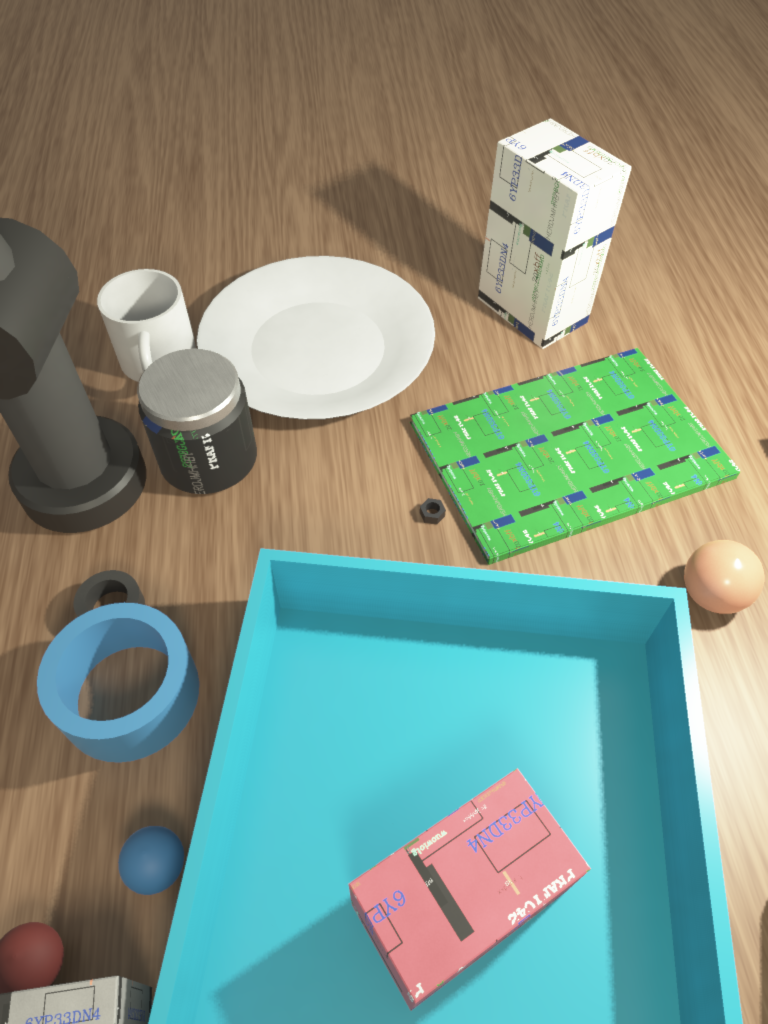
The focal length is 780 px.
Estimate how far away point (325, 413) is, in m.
0.706
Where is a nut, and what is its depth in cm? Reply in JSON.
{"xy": [432, 505], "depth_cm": 66.9}
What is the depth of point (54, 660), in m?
0.538
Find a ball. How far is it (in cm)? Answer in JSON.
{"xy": [29, 957], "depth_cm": 44.4}
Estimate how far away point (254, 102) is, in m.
1.063
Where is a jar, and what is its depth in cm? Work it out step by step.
Position in the image: (197, 420)
Edges: (182, 350), (210, 493)
Size in the image = √((210 - 182)² + (493 - 350)²) = 146 px
Real size ≈ 12.1 cm
Depth = focal length · real size / size in the image = 780 · 12.1 / 146 = 64.6 cm
